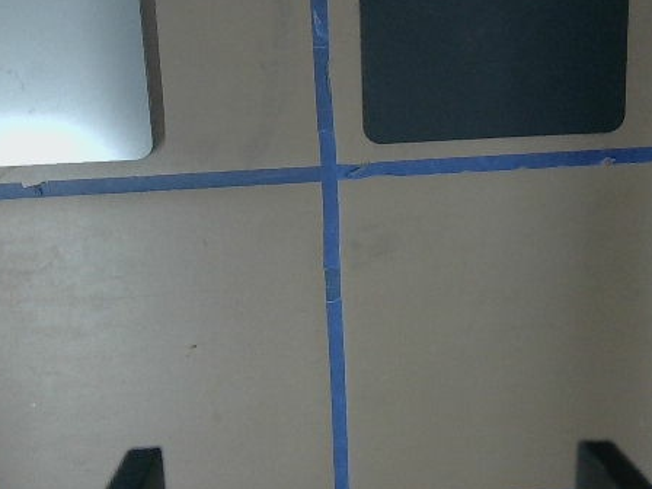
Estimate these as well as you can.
Input: Work out whether the surface at [383, 41] or the surface at [173, 454] is the more distant one. Reply in plain English.
Output: I'd go with the surface at [173, 454].
Input: In this photo, does the surface at [153, 198] lie less than 30 inches from the point the shot was taken from?
Output: Yes.
Input: Quick one: depth of the surface at [95, 358]? Reply in plain English.
Output: 17.6 inches from the camera.
Input: Estimate the camera's range to the surface at [591, 165]. Reply in plain English.
Output: 17.0 inches.
Input: At what distance from the camera does the surface at [575, 403] appear? Reply in plain English.
Output: 18.6 inches, roughly.
Input: The surface at [546, 147] closer than 20 inches to the lens?
Output: Yes.
